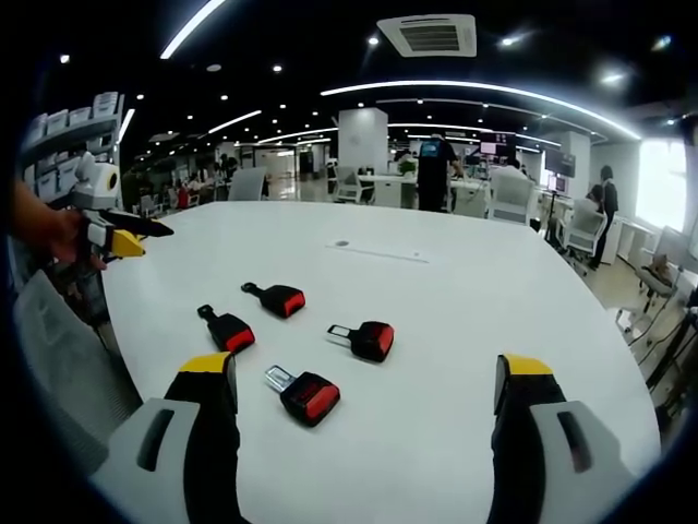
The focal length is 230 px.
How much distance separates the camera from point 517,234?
31.24 inches

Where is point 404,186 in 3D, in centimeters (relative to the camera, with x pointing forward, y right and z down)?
(328.0, 70.3, -105.8)

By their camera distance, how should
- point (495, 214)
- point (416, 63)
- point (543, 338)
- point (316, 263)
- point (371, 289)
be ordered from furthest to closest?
point (416, 63) > point (495, 214) > point (316, 263) > point (371, 289) > point (543, 338)

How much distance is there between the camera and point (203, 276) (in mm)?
490

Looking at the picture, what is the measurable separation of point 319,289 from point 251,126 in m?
7.535

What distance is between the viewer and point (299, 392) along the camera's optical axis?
197mm

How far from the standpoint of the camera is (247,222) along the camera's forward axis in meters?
1.029

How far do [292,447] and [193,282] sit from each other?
1.537 feet

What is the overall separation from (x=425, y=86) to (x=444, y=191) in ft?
10.704

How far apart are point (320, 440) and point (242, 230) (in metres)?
0.879

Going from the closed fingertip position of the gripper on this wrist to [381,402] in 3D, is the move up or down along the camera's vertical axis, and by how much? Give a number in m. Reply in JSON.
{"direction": "down", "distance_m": 0.095}

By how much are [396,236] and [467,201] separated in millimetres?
2700

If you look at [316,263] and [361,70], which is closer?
[316,263]

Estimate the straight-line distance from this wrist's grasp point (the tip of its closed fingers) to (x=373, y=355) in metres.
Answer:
0.157

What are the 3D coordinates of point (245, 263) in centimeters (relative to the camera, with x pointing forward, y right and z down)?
(56.1, -29.2, 1.7)

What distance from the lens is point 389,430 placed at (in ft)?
0.588

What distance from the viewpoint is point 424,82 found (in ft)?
11.598

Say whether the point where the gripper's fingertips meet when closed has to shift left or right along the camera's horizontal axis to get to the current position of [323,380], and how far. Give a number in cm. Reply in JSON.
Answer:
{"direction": "left", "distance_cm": 3.9}

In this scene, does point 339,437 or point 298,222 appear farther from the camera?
point 298,222

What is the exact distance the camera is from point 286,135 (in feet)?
19.501

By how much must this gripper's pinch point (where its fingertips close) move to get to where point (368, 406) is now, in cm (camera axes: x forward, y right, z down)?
(8.4, 0.8, 9.8)

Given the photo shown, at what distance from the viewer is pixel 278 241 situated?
2.377ft

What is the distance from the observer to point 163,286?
0.433 m

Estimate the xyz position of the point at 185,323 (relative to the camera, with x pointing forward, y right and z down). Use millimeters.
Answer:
(319, -307, 119)

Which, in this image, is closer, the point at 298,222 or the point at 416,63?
the point at 298,222

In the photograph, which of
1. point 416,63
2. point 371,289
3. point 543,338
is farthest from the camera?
point 416,63

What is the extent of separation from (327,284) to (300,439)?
32.0cm
